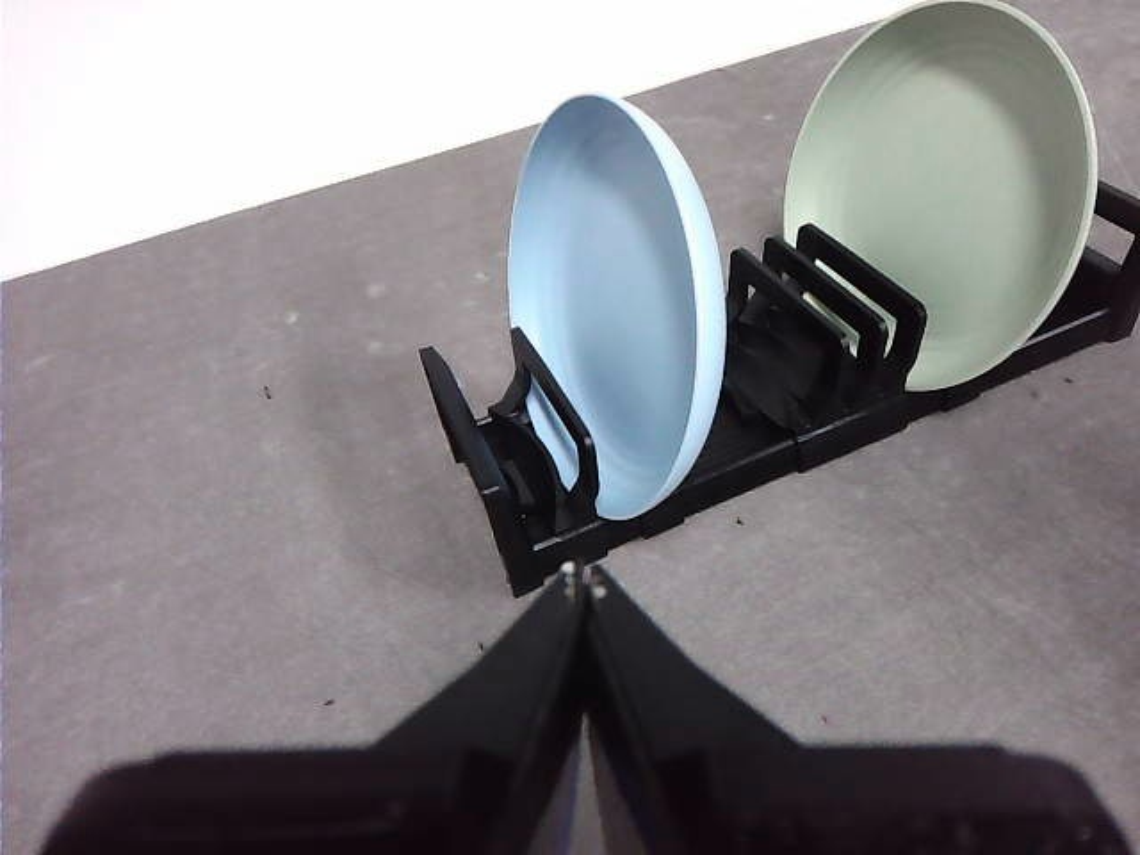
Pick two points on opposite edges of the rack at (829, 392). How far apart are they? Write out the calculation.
Actual size ≈ 13.1 cm
Opposite edges: (763, 250), (849, 451)
Size in pixels = √((849 − 763)² + (451 − 250)²) = 219 px
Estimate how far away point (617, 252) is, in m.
0.402
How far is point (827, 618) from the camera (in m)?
0.374
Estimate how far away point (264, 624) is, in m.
0.412
